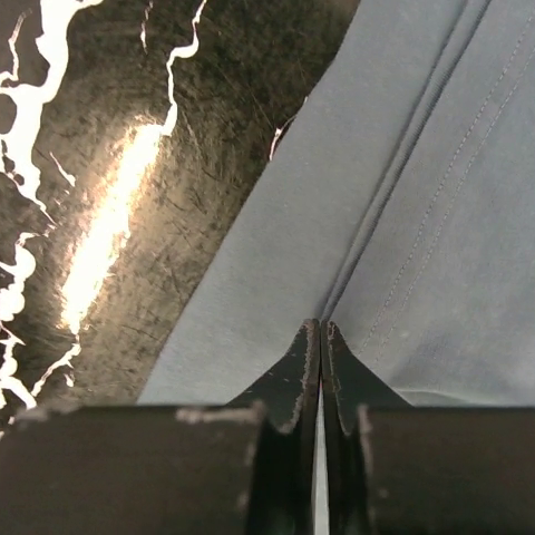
The cloth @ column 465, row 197 lies at roughly 0.143 metres from the camera.
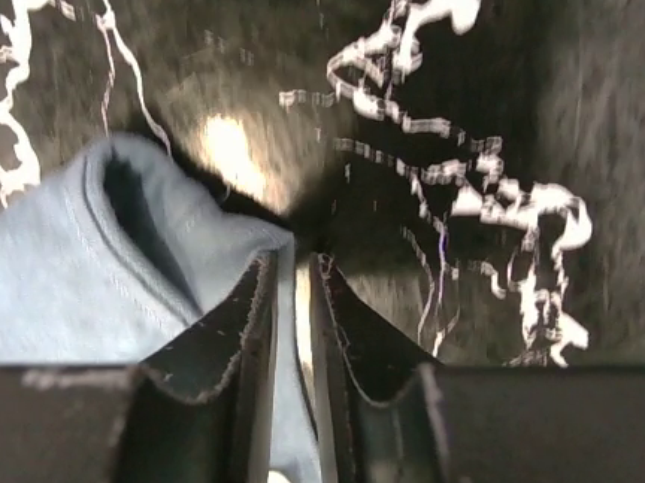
The blue-grey cloth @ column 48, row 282 lies at roughly 0.168 metres from the camera.
